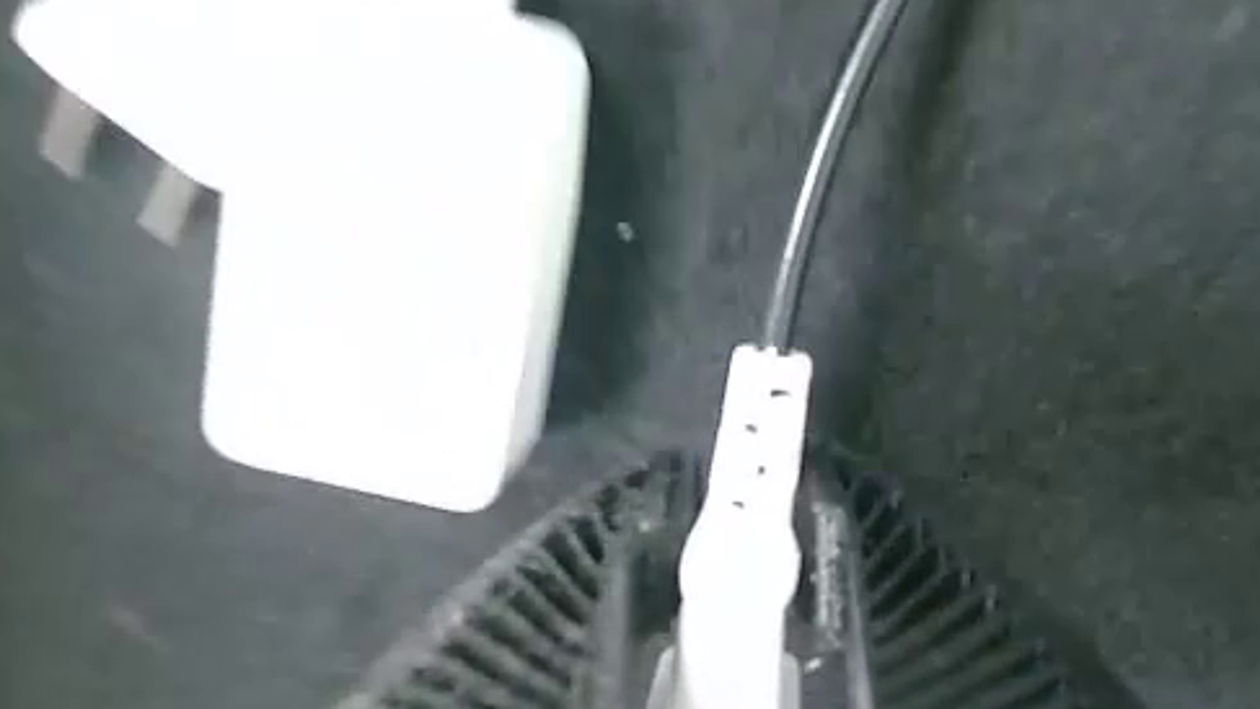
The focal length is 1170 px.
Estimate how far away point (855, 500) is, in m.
0.123
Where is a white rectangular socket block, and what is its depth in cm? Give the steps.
Position in the image: (410, 133)
Endpoints: (232, 187), (573, 231)
Size in the image = √((573 − 232)² + (231 − 187)²) = 344 px
Real size ≈ 3.0 cm
Depth = focal length × real size / size in the image = 1170 × 3.0 / 344 = 10.2 cm
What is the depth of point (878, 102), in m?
0.124
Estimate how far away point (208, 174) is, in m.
0.116
